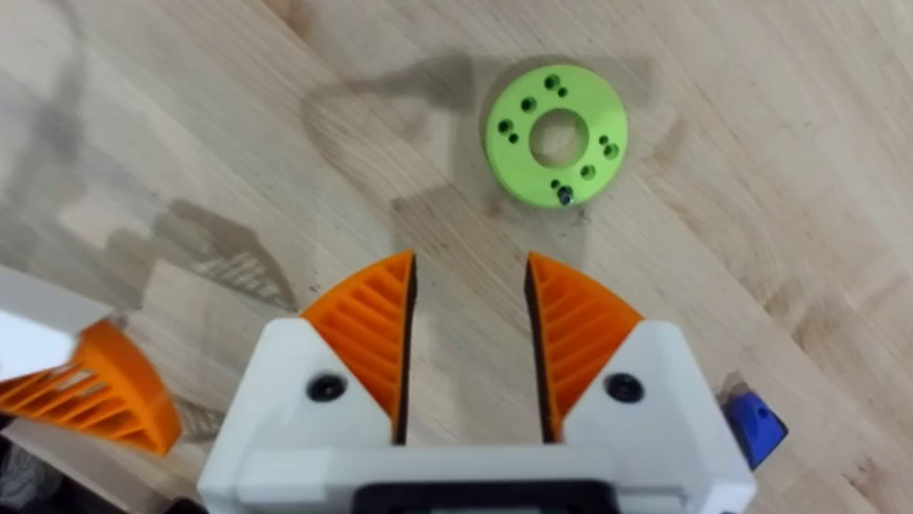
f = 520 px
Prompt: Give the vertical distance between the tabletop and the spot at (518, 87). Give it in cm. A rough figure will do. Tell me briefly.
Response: Relative to the tabletop, the height of the spot at (518, 87) is 2 cm.

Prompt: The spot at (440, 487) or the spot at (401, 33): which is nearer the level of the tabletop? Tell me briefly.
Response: The one that's lower is the spot at (401, 33).

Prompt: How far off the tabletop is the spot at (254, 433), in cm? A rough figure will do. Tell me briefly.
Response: Measured up from the tabletop, the spot at (254, 433) is at 27 cm.

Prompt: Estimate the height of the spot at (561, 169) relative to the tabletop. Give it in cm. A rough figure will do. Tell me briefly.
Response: The spot at (561, 169) is 2 cm above the tabletop.

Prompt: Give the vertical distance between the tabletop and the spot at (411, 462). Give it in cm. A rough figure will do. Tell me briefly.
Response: The spot at (411, 462) is 28 cm above the tabletop.

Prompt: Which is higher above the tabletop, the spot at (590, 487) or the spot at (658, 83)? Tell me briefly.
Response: Of the spot at (590, 487) and the spot at (658, 83), the spot at (590, 487) is higher.

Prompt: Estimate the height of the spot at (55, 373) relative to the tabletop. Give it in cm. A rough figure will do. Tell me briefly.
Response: The spot at (55, 373) is 16 cm above the tabletop.

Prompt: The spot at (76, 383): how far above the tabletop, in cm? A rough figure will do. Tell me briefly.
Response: Measured up from the tabletop, the spot at (76, 383) is at 16 cm.

